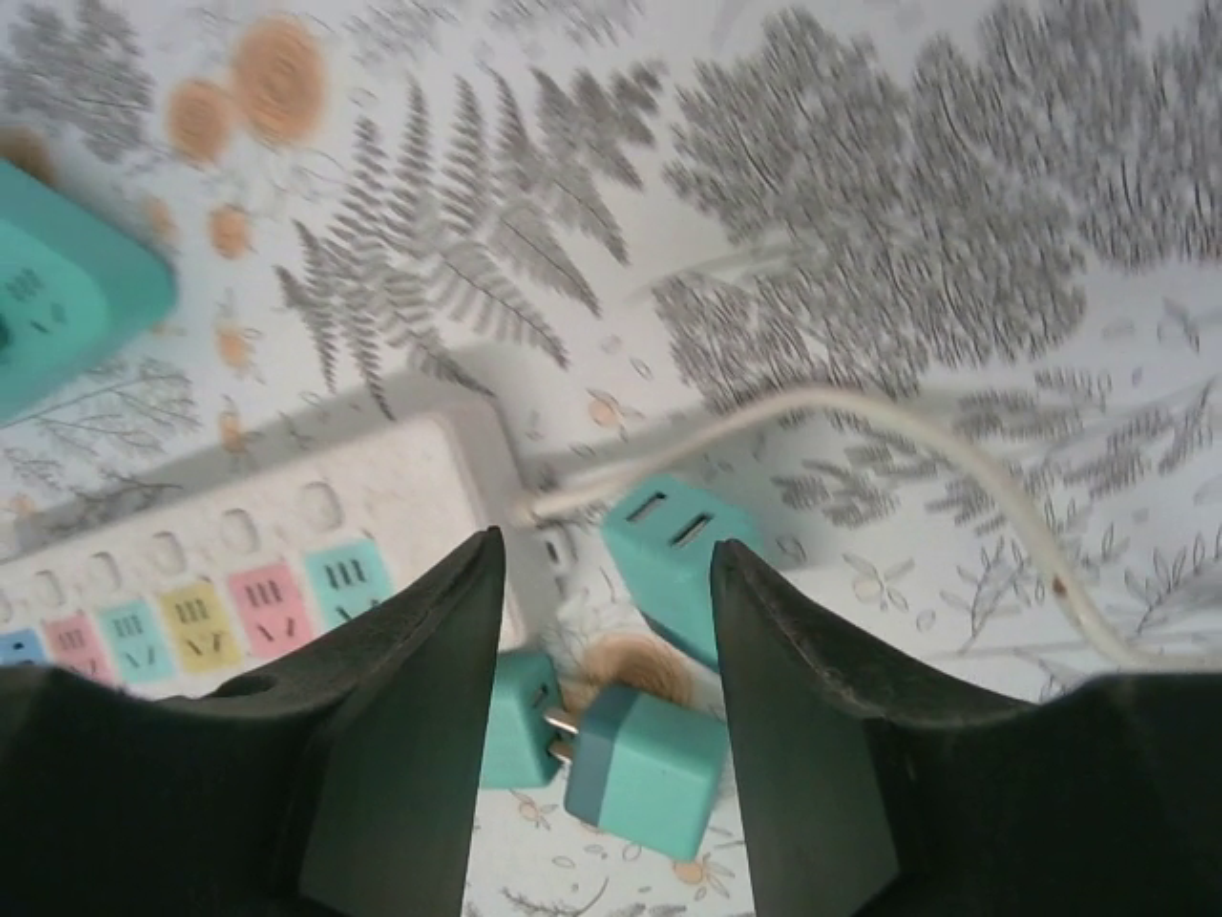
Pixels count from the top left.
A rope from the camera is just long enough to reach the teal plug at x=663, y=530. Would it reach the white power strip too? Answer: No
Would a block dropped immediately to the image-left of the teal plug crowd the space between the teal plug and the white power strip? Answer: Yes
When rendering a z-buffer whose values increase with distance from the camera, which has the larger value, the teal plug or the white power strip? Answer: The white power strip
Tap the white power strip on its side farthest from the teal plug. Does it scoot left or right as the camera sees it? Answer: Right
